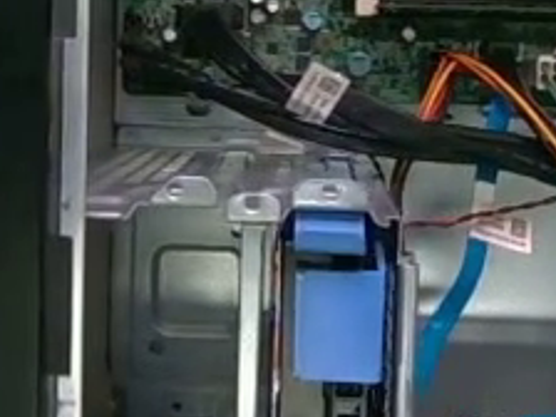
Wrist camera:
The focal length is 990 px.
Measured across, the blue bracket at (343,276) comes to 22 millimetres.
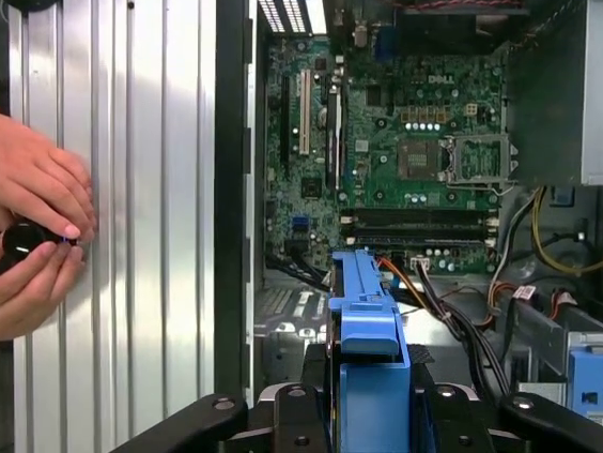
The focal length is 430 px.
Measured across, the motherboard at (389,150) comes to 246 millimetres.
